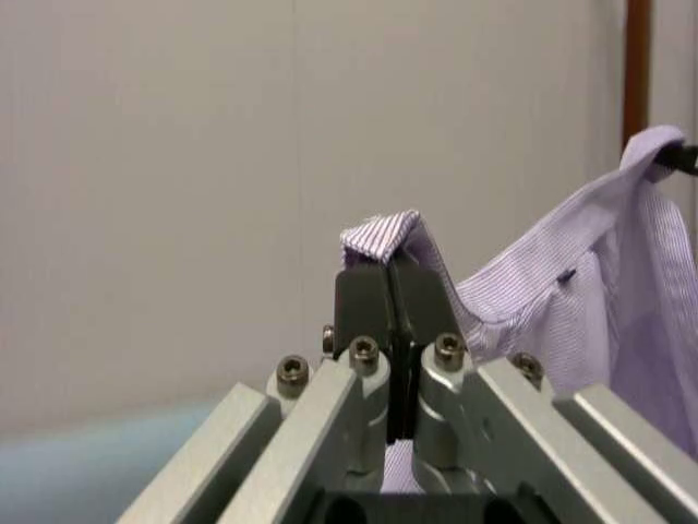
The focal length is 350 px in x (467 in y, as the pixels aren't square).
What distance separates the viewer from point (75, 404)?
0.525m

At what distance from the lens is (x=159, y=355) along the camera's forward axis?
563mm

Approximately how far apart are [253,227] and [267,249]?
0.121 feet

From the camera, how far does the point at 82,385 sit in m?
0.527

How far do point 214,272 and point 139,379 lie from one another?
0.168 m

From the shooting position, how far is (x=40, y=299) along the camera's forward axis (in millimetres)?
507

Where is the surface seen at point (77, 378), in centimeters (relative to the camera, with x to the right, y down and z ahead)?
(-40.0, 12.7, 52.6)

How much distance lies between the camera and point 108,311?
537 millimetres

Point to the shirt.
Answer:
(513, 295)

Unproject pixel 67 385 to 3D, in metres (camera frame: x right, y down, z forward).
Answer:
(-0.412, 0.135, 0.521)

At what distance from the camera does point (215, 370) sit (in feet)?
1.942

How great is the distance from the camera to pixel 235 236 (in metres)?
0.599

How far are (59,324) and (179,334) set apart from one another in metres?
0.162

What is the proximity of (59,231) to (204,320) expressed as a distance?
225 mm

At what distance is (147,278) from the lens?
55.5 cm
